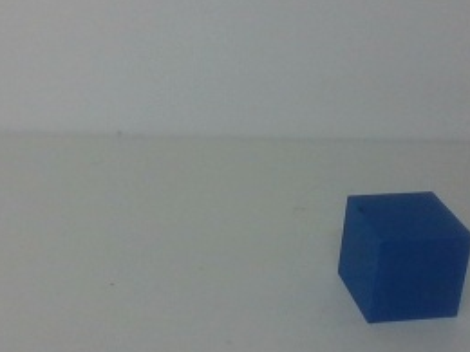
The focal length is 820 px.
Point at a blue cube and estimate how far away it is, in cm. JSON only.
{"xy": [405, 255], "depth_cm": 42.2}
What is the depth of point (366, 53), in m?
0.643
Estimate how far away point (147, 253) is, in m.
0.507
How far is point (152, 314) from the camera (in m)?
0.448
